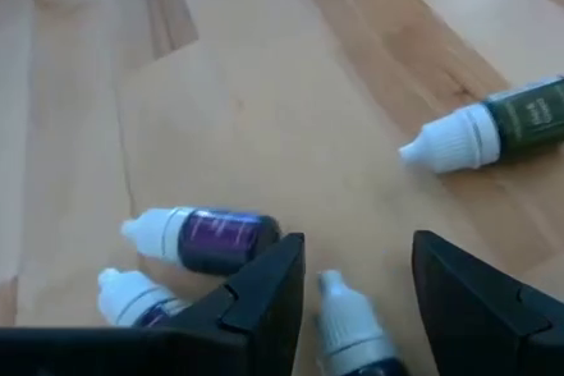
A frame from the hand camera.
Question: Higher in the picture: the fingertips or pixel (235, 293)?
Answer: the fingertips

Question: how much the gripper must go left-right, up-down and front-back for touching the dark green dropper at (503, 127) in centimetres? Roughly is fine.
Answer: right 4 / up 3 / forward 1

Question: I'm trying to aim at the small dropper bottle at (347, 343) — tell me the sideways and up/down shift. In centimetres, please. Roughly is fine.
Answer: left 0 / down 1

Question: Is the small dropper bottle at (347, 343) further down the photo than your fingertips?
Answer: yes

